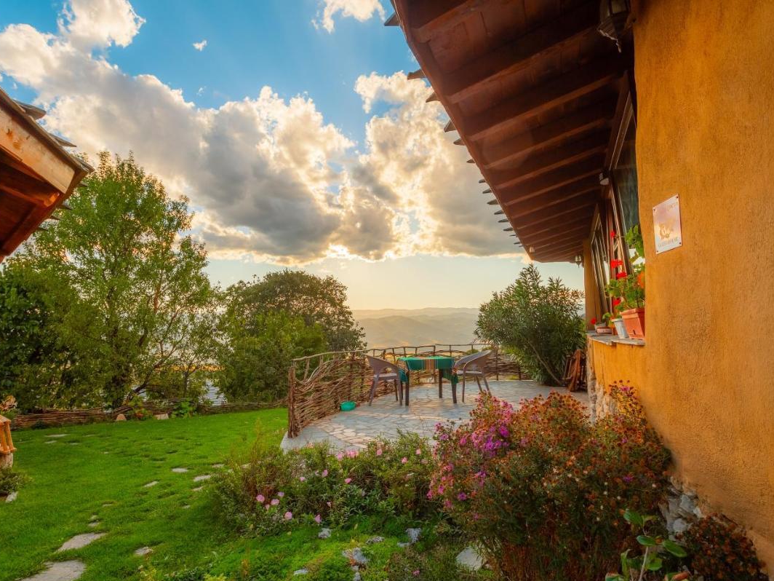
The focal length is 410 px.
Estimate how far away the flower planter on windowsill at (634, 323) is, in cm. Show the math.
Endpoints: (632, 308), (632, 338)
True span ≈ 23.2 cm
Span in the image = 338 - 308 = 30 px
Distance = focal length · true span / span in the image = 410 · 23.2 / 30 = 317.1 cm
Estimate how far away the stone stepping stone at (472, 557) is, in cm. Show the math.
Endpoints: (462, 550), (478, 570)
True span ≈ 18.4 cm
Span in the image = √((478 - 462)² + (570 - 550)²) = 26 px
Distance = focal length · true span / span in the image = 410 · 18.4 / 26 = 290.2 cm
